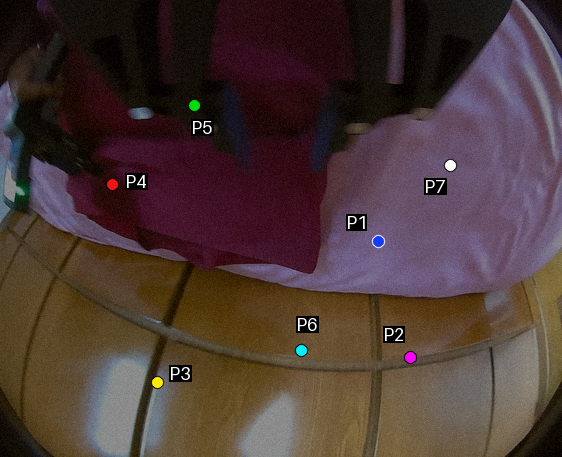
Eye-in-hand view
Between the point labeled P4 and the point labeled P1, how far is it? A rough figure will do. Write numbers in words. three hundred twenty-three millimetres
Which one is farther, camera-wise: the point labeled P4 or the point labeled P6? the point labeled P6
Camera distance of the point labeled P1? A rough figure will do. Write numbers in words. two hundred thirty-six millimetres
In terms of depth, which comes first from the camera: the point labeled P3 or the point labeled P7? the point labeled P7
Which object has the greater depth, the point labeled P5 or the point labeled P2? the point labeled P2
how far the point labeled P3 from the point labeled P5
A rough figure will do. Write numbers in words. four hundred six millimetres
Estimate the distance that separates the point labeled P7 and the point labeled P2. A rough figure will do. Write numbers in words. three hundred fifty-eight millimetres
